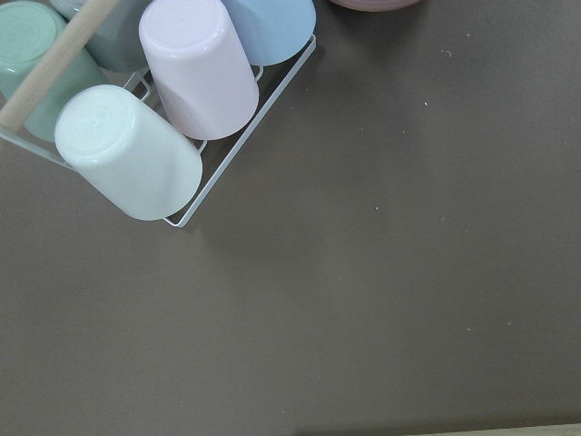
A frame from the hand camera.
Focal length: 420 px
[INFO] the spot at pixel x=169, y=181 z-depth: 11.7 in
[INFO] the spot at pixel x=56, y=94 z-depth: 11.9 in
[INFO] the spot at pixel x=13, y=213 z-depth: 16.8 in
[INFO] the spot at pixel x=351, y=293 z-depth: 15.3 in
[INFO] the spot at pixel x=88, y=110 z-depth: 10.2 in
